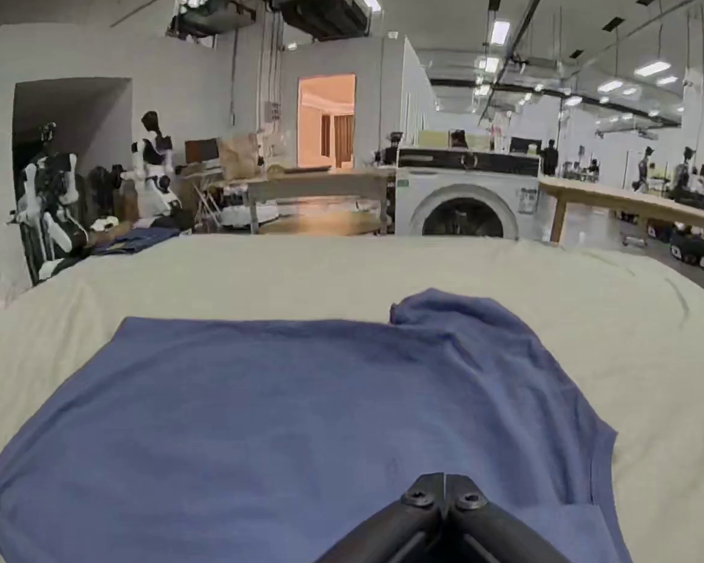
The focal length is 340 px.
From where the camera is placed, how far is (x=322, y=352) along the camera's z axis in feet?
1.336

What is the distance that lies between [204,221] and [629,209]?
15.629ft

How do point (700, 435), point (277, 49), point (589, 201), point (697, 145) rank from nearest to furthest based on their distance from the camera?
point (700, 435), point (589, 201), point (697, 145), point (277, 49)

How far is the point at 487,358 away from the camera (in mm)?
347

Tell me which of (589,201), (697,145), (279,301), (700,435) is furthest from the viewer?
(697,145)

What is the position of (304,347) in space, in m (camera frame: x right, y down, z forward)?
(-0.060, 0.079, 0.421)

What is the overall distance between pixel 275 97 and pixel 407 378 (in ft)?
22.748

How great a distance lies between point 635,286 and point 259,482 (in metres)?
0.782

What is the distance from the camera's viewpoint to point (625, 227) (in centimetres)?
422.2

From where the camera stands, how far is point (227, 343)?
44.9cm

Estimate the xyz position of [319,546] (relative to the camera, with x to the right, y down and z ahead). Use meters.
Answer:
(-0.034, 0.178, 0.193)

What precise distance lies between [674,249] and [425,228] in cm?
362.6

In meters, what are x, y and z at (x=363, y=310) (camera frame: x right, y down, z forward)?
(0.017, 0.045, 0.530)

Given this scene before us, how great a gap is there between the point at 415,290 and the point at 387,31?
28.925ft

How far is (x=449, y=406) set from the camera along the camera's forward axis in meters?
0.308

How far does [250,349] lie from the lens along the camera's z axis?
431mm

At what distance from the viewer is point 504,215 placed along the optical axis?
1309 millimetres

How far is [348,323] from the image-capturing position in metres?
0.430

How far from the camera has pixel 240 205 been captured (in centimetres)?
405.0

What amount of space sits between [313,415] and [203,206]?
4.859m

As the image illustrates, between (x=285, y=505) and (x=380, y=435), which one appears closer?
(x=285, y=505)

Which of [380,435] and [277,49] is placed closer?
[380,435]

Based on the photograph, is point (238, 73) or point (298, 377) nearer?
point (298, 377)
